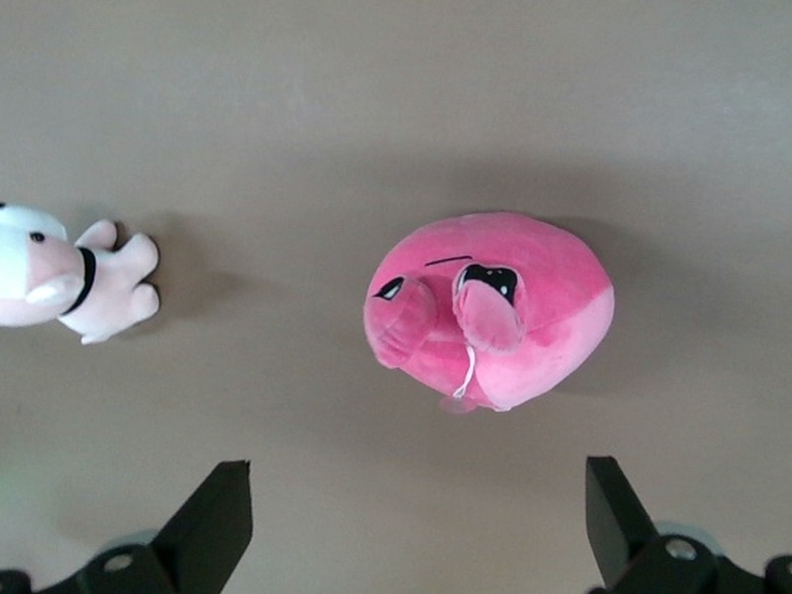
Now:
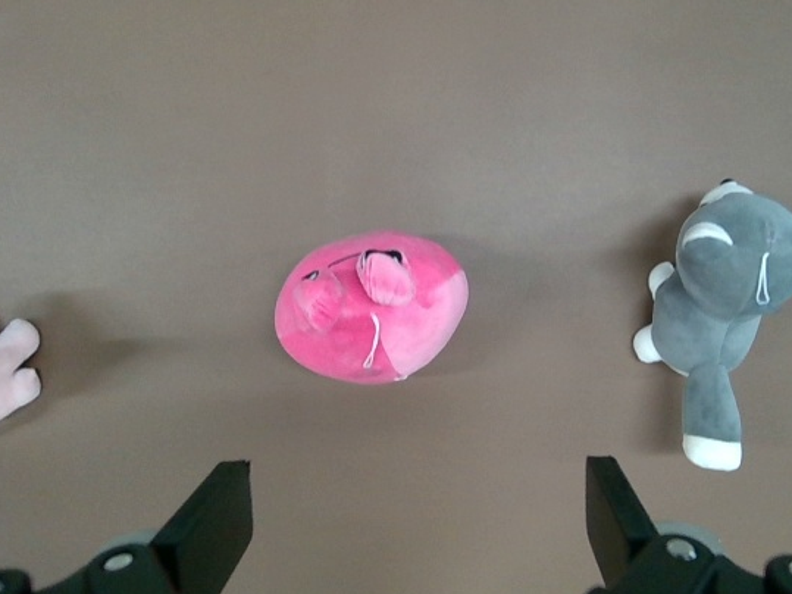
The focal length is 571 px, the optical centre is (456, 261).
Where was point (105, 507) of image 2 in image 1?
[210, 429]
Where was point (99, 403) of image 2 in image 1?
[207, 331]
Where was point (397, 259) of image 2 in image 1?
[506, 289]
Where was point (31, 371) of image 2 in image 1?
[149, 287]
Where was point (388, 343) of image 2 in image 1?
[486, 381]
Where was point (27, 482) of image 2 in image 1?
[150, 387]
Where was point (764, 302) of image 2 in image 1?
out of view
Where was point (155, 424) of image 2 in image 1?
[255, 364]
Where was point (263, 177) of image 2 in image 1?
[384, 112]
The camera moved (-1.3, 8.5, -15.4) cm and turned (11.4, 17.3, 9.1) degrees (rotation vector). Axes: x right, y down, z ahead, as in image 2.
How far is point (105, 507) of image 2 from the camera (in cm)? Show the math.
Same point in image 1: (210, 429)
Lens distortion: small
Without the rotation = (210, 429) rotated by (-11.4, -17.3, -9.1) degrees = (-23, 683)
Disparity in y = 683 - 507 = 176 px
Pixels from centre = 683 - 261 = 422 px
Depth = (focal length * move down - pixels from centre * move ahead) / disparity = (571 * 8.5 - 422 * (-15.4)) / 176 = (4853.5 - (-6498.8)) / 176 = 11352.3 / 176 = 64.5 cm
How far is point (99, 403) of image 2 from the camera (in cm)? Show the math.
Same point in image 1: (207, 331)
Lens distortion: small
Without the rotation = (207, 331) rotated by (-11.4, -17.3, -9.1) degrees = (-33, 547)
Disparity in y = 547 - 403 = 144 px
Pixels from centre = 547 - 261 = 286 px
Depth = (focal length * move down - pixels from centre * move ahead) / disparity = (571 * 8.5 - 286 * (-15.4)) / 144 = (4853.5 - (-4404.4)) / 144 = 9257.9 / 144 = 64.3 cm
